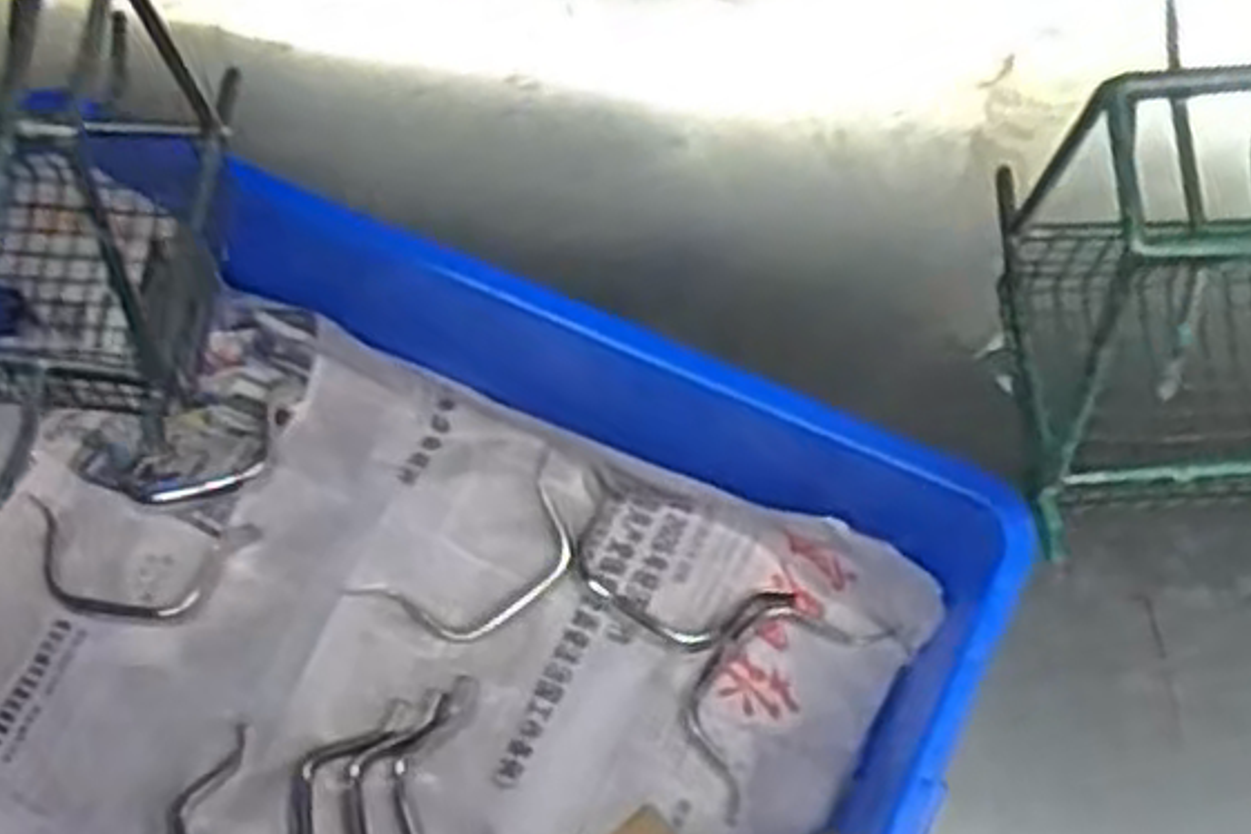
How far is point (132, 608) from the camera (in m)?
0.771
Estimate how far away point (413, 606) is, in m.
0.754
